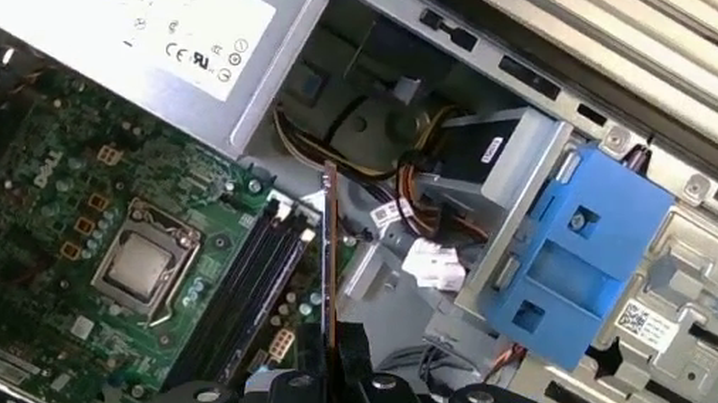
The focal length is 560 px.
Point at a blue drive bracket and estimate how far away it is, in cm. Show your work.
Position in the image: (591, 226)
Opposite edges: (521, 343), (627, 168)
Size in pixels = √((627 − 521)² + (343 − 168)²) = 205 px
Actual size ≈ 8.1 cm
Depth = focal length × actual size / size in pixels = 560 × 8.1 / 205 = 22.1 cm
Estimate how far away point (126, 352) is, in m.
0.372
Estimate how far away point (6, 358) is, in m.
0.317
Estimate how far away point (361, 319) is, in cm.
39.3
